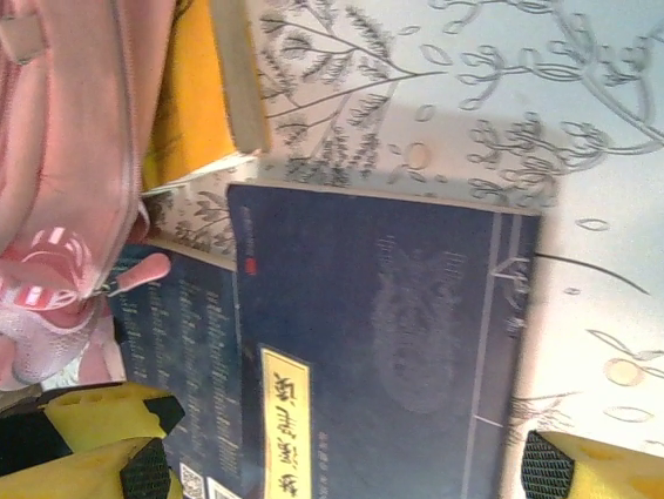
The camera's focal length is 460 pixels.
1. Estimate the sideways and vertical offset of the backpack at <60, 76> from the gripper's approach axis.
Left 10.3 centimeters; up 6.9 centimeters
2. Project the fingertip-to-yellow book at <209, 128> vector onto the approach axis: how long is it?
About 13.8 centimeters
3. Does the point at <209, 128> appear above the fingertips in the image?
Yes
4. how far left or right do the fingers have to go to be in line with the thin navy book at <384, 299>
Right 1.6 centimeters
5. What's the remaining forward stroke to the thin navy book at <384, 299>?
About 7.8 centimeters
